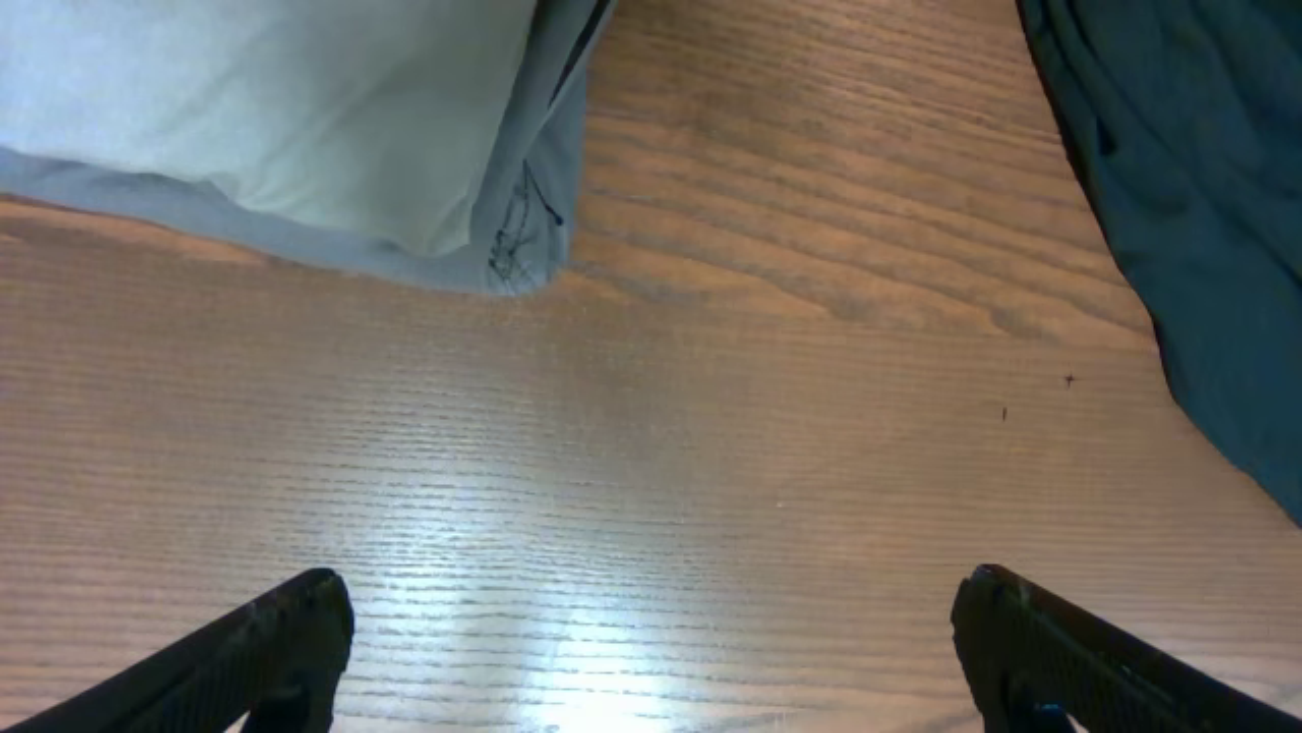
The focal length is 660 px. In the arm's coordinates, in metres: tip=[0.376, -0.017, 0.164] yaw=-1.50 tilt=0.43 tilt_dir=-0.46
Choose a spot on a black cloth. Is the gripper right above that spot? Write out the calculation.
Black cloth: at (1168, 72)
Where the gripper would land: (554, 413)
Gap right in the picture ≈ 0.284 m
Gap up in the picture ≈ 0.155 m
Picture right, in the arm's axes = (cos(yaw), sin(yaw)) = (cos(-1.50), sin(-1.50)) = (0.071, -0.997)
Picture up, in the arm's axes = (-sin(yaw), cos(yaw)) = (0.997, 0.071)
Move = gap right × picture right + gap up × picture up = 0.284 × (0.071, -0.997) + 0.155 × (0.997, 0.071) = (0.175, -0.272) m
New position = tip + move = (0.376, -0.017) + (0.175, -0.272) = (0.551, -0.289) m
Length of the move = √(0.175² + (-0.272)²) = 0.323 m
Lined up (within 0.02 m)? 0.323 ≥ 0.02, so no
